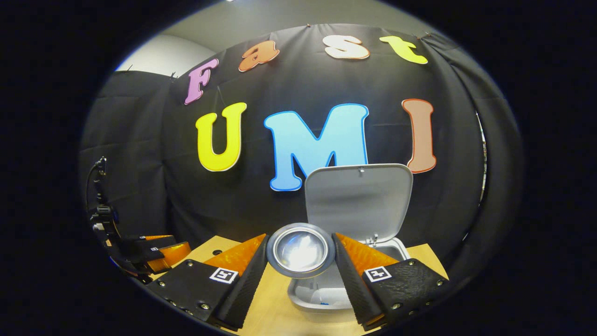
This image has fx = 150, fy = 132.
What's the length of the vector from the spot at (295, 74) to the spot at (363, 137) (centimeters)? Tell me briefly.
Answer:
Somewhere around 36.8 centimeters.
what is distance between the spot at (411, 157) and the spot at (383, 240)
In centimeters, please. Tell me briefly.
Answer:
roughly 33.3 centimeters
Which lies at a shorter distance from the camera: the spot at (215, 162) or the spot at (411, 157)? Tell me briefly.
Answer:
The spot at (411, 157) is the nearer one.
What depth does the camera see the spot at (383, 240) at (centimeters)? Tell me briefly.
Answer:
I'd estimate 24.7 centimeters.
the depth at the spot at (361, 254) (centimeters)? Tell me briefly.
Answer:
That's 9.3 centimeters.
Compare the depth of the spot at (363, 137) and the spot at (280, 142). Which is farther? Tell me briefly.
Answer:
the spot at (280, 142)
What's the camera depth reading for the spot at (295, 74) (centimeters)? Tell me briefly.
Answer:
I'd say 44.9 centimeters.
